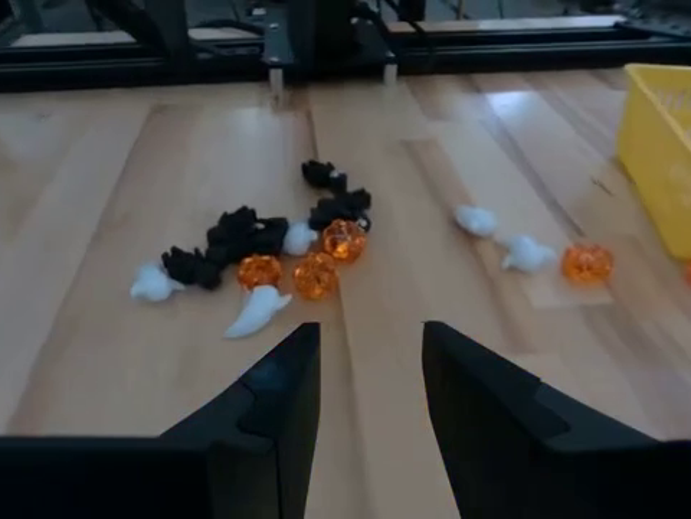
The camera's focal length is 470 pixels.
- Lining up with the yellow bin seen at [687, 108] — what's the left/right and up/down move for the gripper in meters?
- 0.236 metres to the right and 0.042 metres up
- how far ahead along the gripper direction is the yellow bin seen at [687, 108]
Measure in meters.
- about 0.239 metres
